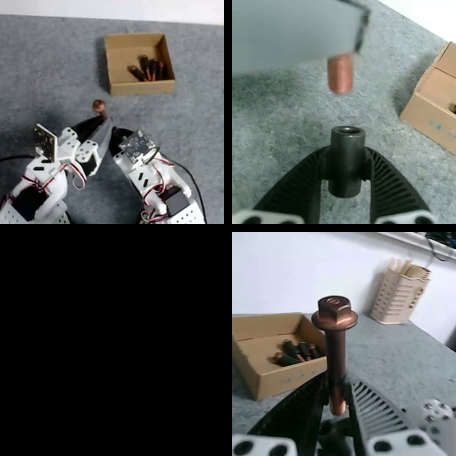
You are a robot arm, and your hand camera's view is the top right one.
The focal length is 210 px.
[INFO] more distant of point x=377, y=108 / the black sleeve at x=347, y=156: Point x=377, y=108.
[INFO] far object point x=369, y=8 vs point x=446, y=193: Point x=369, y=8.
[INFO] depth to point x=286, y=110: 250mm.
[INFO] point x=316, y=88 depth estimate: 279mm.
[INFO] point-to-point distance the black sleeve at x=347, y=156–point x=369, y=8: 427mm.
